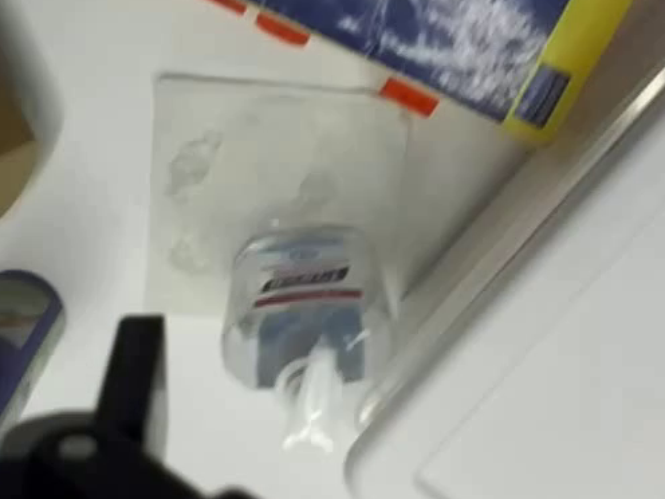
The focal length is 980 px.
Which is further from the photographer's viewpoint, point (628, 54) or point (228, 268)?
point (228, 268)

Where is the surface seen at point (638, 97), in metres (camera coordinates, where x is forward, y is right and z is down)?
(0.380, 0.114, -0.057)

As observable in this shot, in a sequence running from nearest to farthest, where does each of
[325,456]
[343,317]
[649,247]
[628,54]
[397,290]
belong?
1. [649,247]
2. [343,317]
3. [628,54]
4. [397,290]
5. [325,456]

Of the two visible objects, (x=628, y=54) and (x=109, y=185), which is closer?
(x=628, y=54)

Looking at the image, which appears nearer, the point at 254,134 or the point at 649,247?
the point at 649,247

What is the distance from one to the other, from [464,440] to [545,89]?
15.5 cm

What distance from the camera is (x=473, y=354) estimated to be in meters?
0.395

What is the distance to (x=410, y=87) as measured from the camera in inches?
18.75

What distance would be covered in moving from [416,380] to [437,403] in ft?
0.041

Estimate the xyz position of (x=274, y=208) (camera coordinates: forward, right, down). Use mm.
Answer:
(498, -30, -21)

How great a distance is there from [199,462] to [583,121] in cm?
28.5

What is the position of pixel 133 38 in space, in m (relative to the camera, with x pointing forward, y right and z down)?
(0.471, -0.097, -0.103)

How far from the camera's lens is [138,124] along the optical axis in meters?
0.486

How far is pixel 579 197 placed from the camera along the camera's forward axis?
0.379m

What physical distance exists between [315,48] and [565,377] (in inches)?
7.61

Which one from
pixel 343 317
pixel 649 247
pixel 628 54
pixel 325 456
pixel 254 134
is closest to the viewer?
pixel 649 247

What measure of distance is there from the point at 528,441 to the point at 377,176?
0.153 metres

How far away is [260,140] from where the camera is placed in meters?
0.485

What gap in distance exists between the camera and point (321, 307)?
412 mm

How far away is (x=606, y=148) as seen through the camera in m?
0.385

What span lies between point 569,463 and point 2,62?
320mm

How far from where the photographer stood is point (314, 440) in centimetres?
35.9

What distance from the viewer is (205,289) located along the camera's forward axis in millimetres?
518
